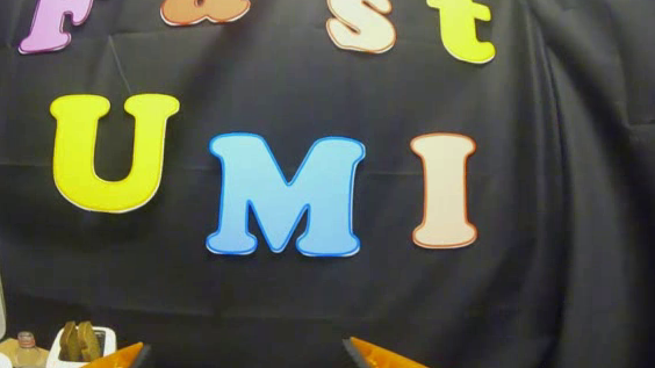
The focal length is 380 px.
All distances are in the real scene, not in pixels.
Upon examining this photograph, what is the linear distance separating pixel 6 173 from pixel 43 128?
164 mm

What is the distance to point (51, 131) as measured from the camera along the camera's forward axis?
0.68 metres

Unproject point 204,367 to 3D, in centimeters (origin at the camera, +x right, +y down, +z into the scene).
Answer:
(-26.6, 49.4, 75.0)

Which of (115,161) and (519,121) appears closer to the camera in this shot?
(115,161)

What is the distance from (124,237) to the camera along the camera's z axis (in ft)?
2.42

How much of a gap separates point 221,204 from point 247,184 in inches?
3.06

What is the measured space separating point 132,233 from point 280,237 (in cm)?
33.2

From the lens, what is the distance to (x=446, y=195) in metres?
0.86

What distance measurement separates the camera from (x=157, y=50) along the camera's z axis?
763 millimetres

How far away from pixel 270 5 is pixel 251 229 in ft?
2.04

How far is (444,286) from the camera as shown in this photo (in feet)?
2.73

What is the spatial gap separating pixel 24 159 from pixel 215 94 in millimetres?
495

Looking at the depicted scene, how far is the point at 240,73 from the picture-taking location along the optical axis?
0.81 metres

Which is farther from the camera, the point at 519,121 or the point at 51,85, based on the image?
the point at 519,121

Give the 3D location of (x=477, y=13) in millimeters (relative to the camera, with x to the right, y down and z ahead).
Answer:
(479, -562, 942)

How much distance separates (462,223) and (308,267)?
385 millimetres

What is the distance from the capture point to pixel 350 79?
33.51 inches

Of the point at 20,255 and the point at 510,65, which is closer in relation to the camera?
the point at 20,255

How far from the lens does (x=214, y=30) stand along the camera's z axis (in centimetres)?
79.6

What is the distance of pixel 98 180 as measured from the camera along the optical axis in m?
0.72

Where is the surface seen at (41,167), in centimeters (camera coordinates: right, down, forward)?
(-65.3, -4.7, 68.0)
